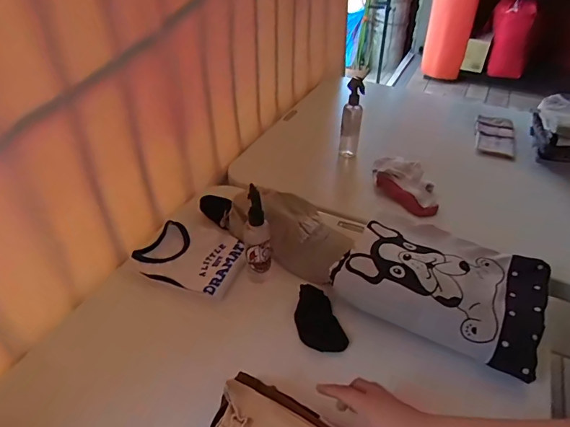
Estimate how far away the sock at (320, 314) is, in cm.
69.7
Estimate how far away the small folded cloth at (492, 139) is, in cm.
119.3
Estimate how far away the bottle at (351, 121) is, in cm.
107.4
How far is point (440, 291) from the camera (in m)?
0.690
